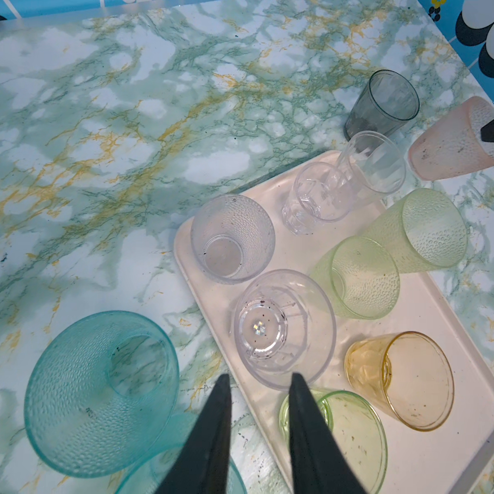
how much do i slide the jaws over and up or down so they're lined up on the tray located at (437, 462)
(in meters) Roughly is fine. Reply in plain English.
0.20 meters to the right and 0.26 meters down should do it.
Along the approach axis only, how far from the fingertips to the dimpled teal-blue tumbler located at (103, 385) (meters)? Roughly is fine. Reply in plain English.
0.10 meters or so.
find the forward offset of the tray from the fingertips along the gripper's axis
(in meters) Roughly is fine. Reply in plain English.
0.10 meters forward.
In which lateral direction, left or right, does the dimpled teal-blue tumbler located at (103, 385) sit relative to the gripper? Reply in plain English.
Left, judging by the image.
